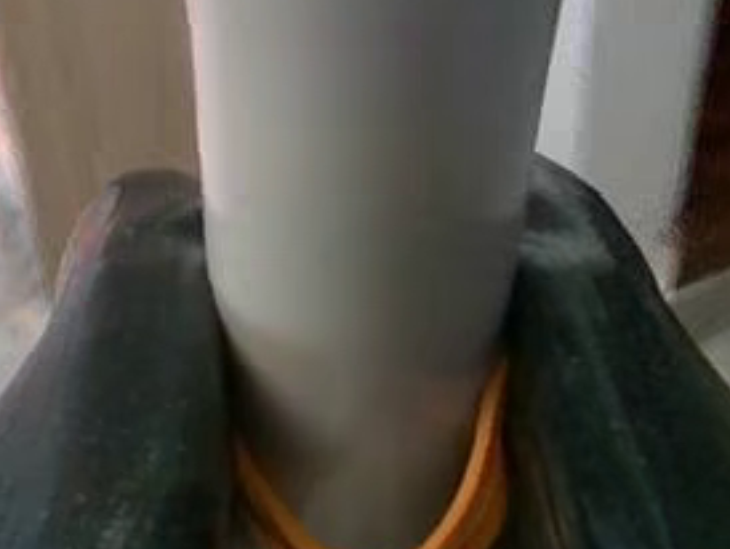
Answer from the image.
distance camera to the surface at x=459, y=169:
63 mm
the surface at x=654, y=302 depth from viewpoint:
72 mm
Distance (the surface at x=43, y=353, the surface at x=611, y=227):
41 mm
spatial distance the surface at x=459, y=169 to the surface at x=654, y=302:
18 mm
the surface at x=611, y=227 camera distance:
80 mm
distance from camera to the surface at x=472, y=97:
60 mm
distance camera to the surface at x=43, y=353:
69 mm
